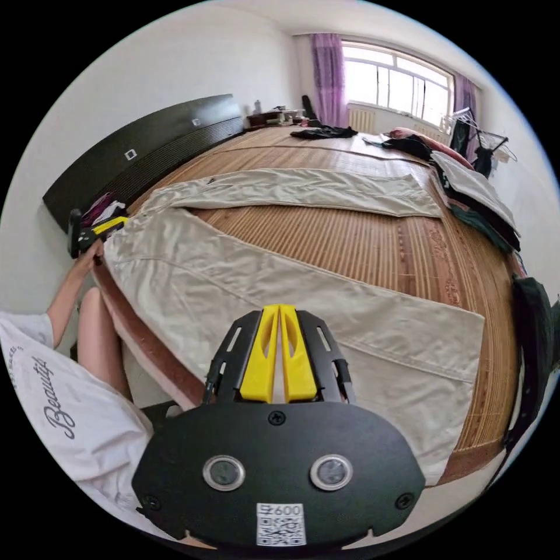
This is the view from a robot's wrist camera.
Q: Kindly provide the distance between the point at 197,319 and the point at 324,224. In millimeters, please. A rough figure will do.
A: Around 319 millimetres
Q: Distance of the point at 287,284 from the lens (millimeters)? A rough figure will do.
A: Around 278 millimetres
Q: How far does the camera sit from the point at 133,290 (millimeters)? A rough figure will do.
A: Around 325 millimetres
Q: The point at 324,224 or the point at 227,164: which one is nearer the camera?
A: The point at 324,224
Q: Find the depth of the point at 197,319. In millimeters, please. A rough figure will do.
A: Around 264 millimetres
Q: Straight-line distance, the point at 343,326 to the point at 261,165 (millimeters)? A rough figure will do.
A: Around 687 millimetres
Q: what is distance of the point at 343,326 to the camera
In millimeters, please. A rough figure will do.
A: Around 223 millimetres
